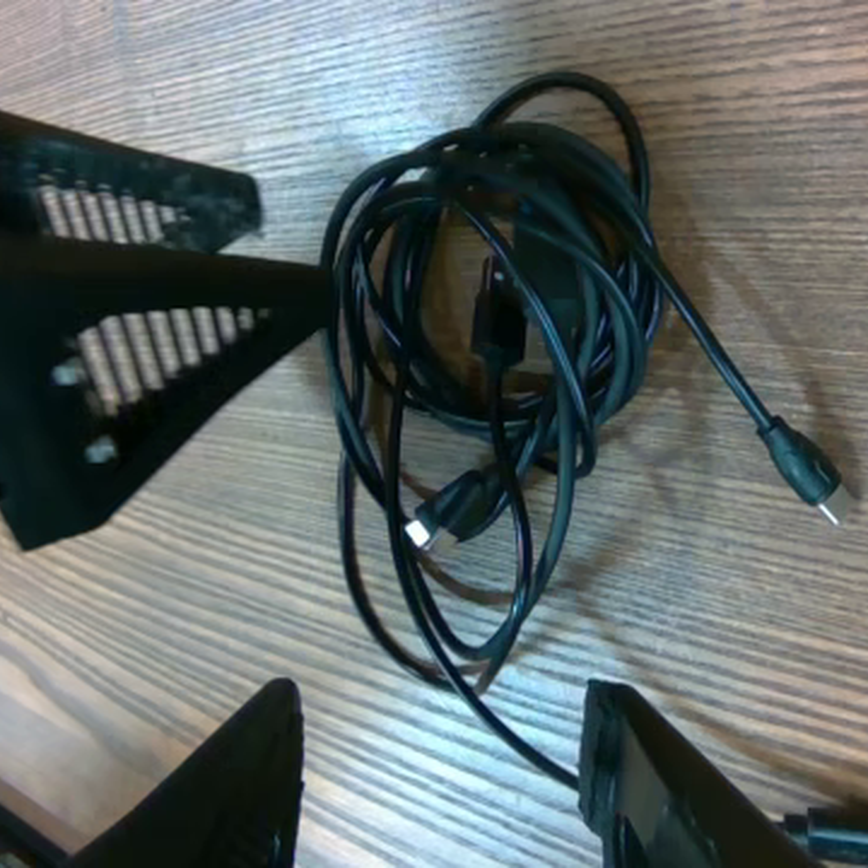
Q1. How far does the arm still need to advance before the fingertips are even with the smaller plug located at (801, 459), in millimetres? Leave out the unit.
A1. 83

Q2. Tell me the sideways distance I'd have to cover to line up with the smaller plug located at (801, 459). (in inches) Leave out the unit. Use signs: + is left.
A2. -3

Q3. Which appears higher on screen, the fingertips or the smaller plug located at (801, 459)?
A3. the smaller plug located at (801, 459)

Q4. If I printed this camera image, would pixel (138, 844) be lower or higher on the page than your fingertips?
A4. lower

